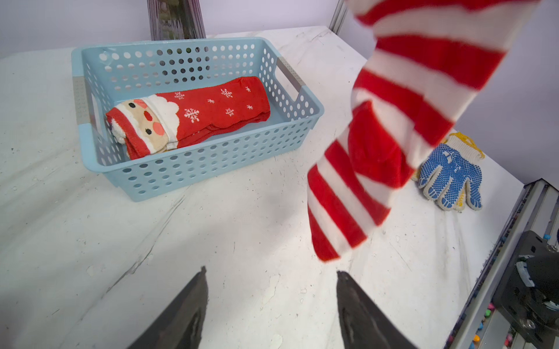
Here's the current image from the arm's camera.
The Santa sock seen at (171, 120), relative to the gripper: left side or right side?
left
Is the basket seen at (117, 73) left or right of the gripper, and by how much, in inches?
left 9.5 in
how far do the fingers have to go forward to get to the Santa sock seen at (171, 120)
Use inches.
about 8.7 in
Report the depth value at the basket. Use inches.
about 11.8 in
Per the end effector's camera, does it need to go up or down to point at the Santa sock seen at (171, 120)?
up
